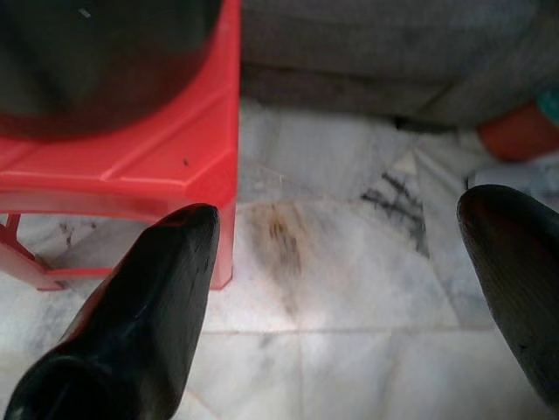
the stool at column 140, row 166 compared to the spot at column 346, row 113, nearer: The stool at column 140, row 166.
